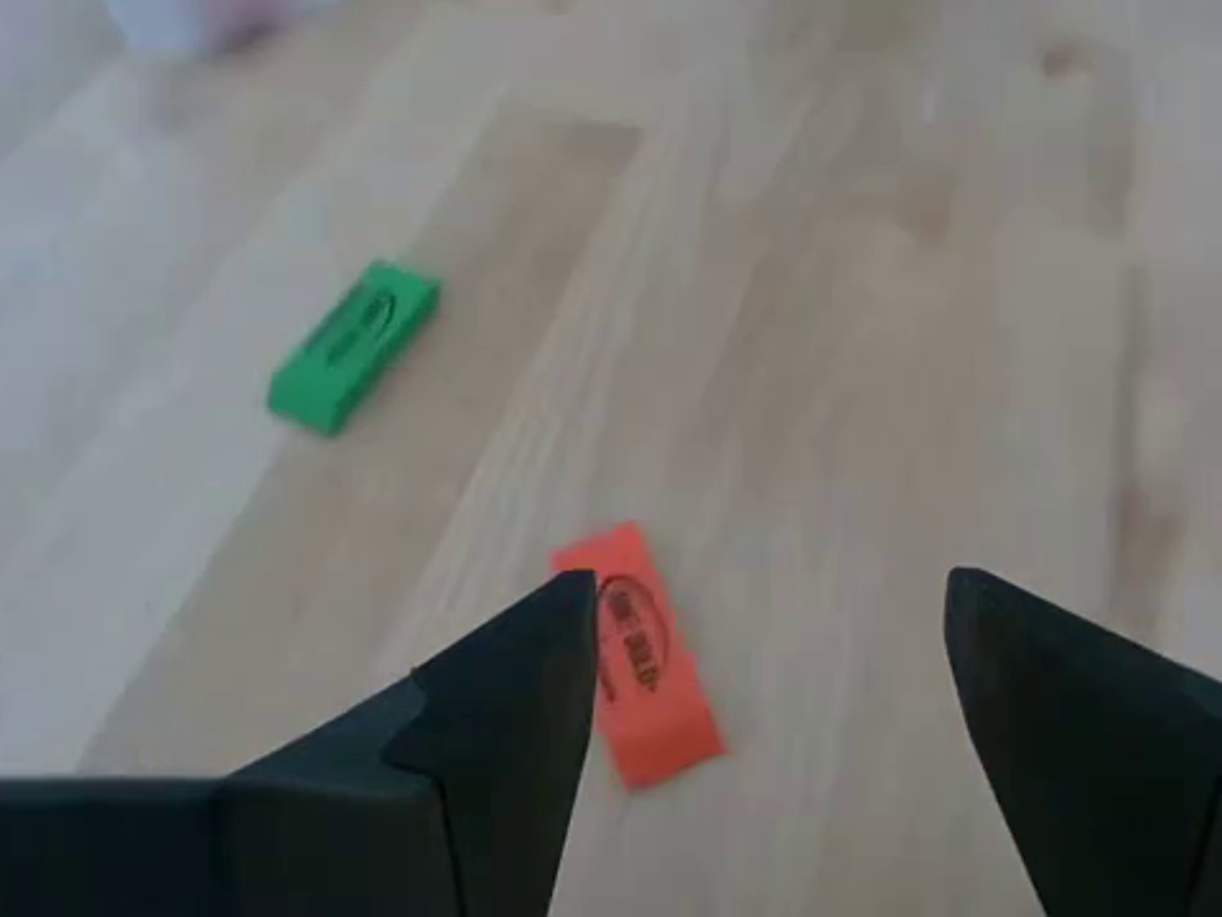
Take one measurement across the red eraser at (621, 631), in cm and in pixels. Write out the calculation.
True span ≈ 5.0 cm
Edge pixels: (588, 539), (673, 773)
Span in pixels = √((673 − 588)² + (773 − 539)²) = 249 px
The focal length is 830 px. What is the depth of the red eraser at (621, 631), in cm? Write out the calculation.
Depth = focal length × true span ÷ span in pixels = 830 × 5.0 ÷ 249 = 16.7 cm
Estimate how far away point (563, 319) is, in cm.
21.1
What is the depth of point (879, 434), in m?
0.19
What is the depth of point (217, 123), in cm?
25.7
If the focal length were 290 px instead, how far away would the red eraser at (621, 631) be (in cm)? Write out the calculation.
Depth = focal length × true span ÷ span in pixels = 290 × 5.0 ÷ 249 = 5.8 cm
